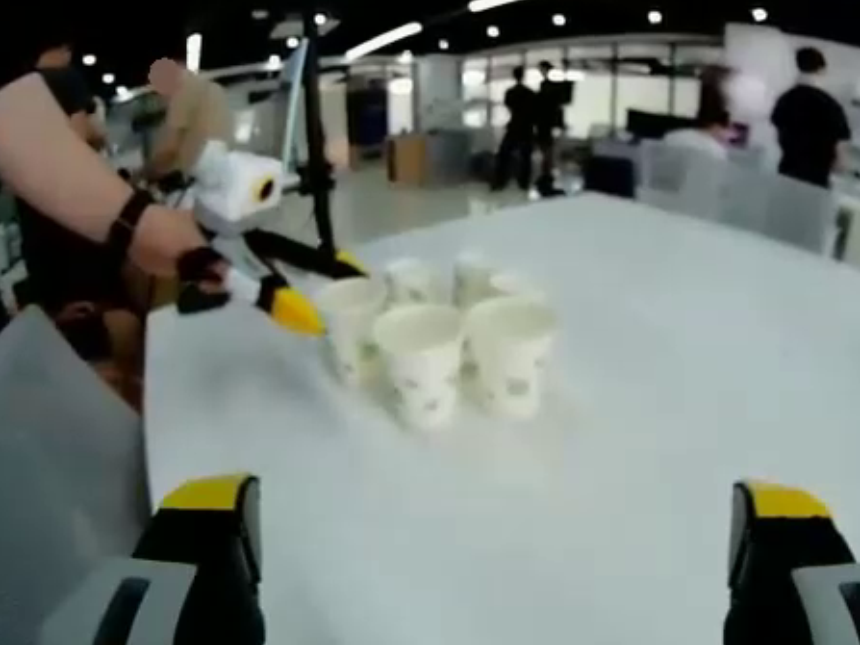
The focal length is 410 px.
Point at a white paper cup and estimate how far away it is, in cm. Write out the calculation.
Pixel: (418, 337)
Edge pixels: (418, 305), (418, 428)
Size in pixels = 428 − 305 = 123 px
Real size ≈ 10.3 cm
Distance = focal length × real size / size in pixels = 410 × 10.3 / 123 = 34.3 cm
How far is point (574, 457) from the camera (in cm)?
29.7
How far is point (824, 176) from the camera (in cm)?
165.7
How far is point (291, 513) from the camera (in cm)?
23.7
